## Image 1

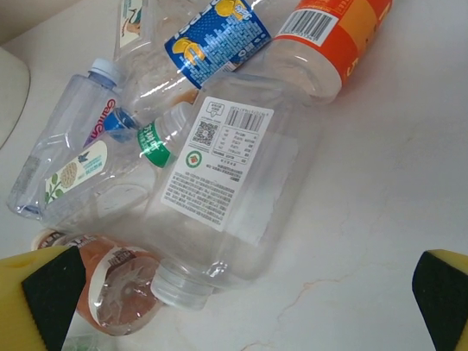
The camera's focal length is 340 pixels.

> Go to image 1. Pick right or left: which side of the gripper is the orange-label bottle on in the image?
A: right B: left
A
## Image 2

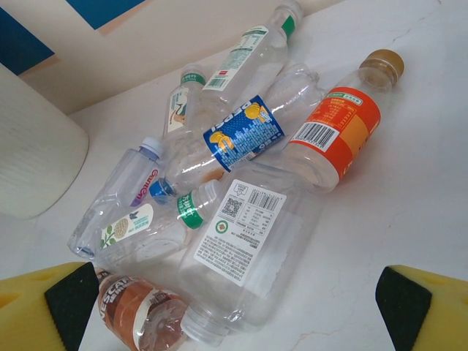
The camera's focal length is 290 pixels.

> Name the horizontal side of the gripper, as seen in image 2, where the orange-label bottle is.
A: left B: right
B
